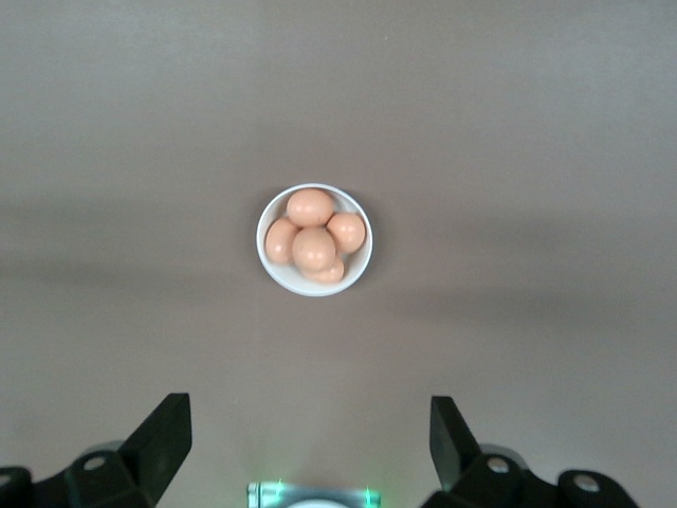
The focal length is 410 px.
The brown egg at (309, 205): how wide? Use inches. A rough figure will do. Probably around 2 in.
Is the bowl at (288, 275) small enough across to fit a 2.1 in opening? no
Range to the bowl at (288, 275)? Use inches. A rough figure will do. 17 in.
